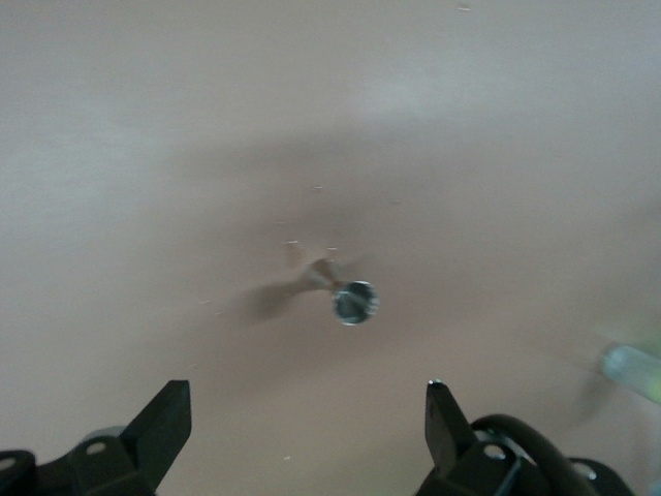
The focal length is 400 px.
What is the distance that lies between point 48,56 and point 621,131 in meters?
0.799

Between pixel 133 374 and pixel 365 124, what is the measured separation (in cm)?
41.5

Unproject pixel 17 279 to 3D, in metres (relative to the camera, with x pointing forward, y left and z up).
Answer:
(0.413, 0.330, -0.028)

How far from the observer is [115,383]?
469 millimetres

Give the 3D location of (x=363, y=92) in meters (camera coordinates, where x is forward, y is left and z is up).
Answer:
(0.495, -0.036, 0.198)

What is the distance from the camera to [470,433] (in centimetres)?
11.5

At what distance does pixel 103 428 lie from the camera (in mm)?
476

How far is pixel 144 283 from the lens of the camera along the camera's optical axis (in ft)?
1.497

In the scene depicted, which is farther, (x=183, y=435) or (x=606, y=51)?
(x=606, y=51)

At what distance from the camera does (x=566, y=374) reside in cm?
74.0

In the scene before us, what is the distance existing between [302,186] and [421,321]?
274 mm

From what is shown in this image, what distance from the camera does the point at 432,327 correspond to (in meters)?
0.610

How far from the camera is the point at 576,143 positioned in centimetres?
62.9

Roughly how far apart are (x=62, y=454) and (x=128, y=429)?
0.473 metres

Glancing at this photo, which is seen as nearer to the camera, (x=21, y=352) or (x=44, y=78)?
(x=44, y=78)

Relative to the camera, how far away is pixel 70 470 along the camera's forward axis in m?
0.098

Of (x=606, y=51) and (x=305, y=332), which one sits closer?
(x=305, y=332)

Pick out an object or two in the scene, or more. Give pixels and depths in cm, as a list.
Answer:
- small metal jigger (352, 300): 42.7 cm
- tall yellow-green bottle (632, 369): 71.2 cm
